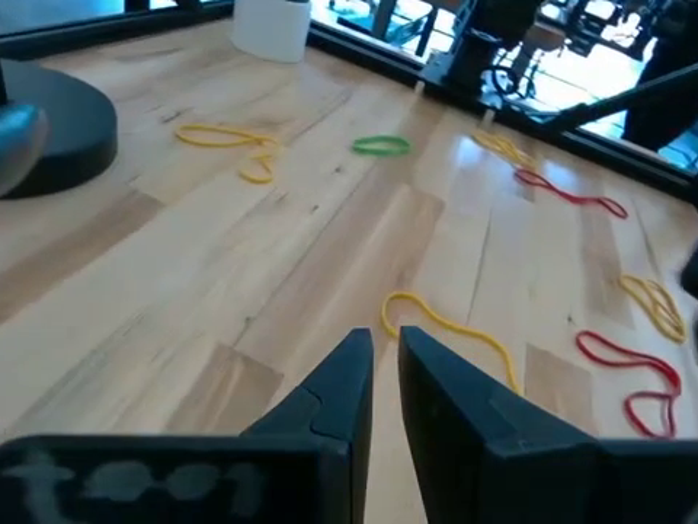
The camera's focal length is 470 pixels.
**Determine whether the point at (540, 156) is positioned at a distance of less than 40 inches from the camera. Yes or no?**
Yes.

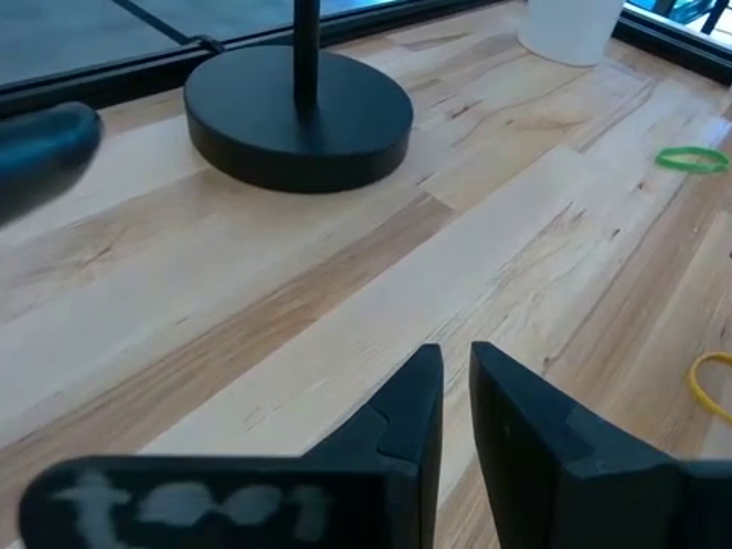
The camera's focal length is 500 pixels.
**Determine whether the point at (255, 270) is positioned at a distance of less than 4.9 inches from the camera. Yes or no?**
No.

